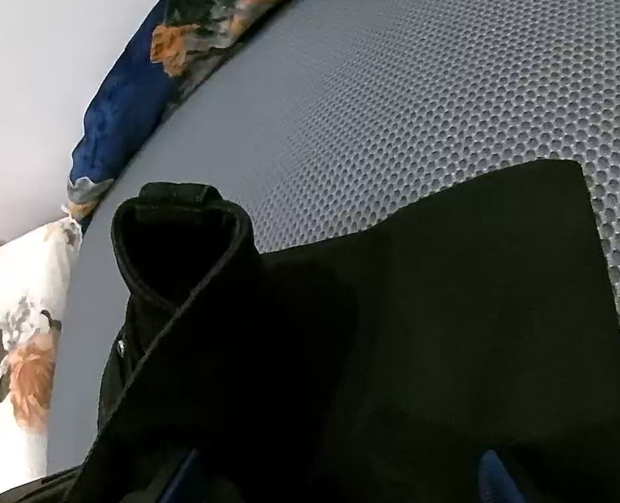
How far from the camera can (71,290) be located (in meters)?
0.657

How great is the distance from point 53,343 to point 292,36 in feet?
1.997

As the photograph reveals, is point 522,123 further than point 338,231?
No

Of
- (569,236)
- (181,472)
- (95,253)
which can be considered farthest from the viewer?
(95,253)

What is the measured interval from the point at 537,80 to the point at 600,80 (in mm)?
30

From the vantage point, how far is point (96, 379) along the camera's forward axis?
410mm

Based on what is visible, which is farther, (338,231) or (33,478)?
(33,478)

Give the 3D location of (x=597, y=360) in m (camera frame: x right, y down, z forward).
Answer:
(0.087, 0.029, 0.102)

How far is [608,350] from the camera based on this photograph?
10.1cm

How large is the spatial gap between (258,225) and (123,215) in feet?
0.459

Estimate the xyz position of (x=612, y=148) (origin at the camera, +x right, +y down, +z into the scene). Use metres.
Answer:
(0.112, -0.046, 0.127)

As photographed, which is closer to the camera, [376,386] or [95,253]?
[376,386]

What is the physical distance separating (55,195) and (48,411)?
0.494 m

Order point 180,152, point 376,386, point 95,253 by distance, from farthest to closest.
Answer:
point 95,253
point 180,152
point 376,386

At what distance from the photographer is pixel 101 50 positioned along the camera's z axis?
0.544 metres

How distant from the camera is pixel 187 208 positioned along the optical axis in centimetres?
13.7

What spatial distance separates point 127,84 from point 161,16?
0.108 m

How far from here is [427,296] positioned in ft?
0.504

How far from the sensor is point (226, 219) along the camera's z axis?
13.8 cm

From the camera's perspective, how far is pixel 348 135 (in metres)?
0.240

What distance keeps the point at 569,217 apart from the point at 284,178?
0.591 feet

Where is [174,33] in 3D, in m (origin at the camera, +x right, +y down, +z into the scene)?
(-0.162, -0.269, 0.437)

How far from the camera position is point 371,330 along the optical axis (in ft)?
0.551
